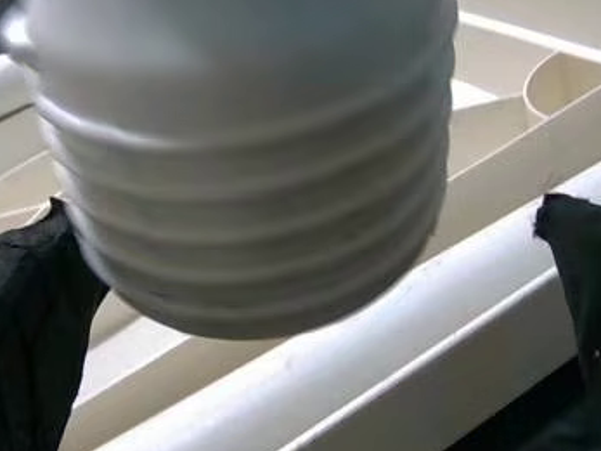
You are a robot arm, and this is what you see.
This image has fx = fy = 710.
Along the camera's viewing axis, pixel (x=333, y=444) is 15.2 cm out.
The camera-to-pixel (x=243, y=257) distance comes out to 7.2 cm.
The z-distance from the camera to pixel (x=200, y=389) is 17.0 cm.
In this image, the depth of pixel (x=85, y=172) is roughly 7.2 cm.
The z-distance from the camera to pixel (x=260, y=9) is 6.2 cm.
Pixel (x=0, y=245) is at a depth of 8.0 cm.
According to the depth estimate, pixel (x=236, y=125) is 6.3 cm from the camera.
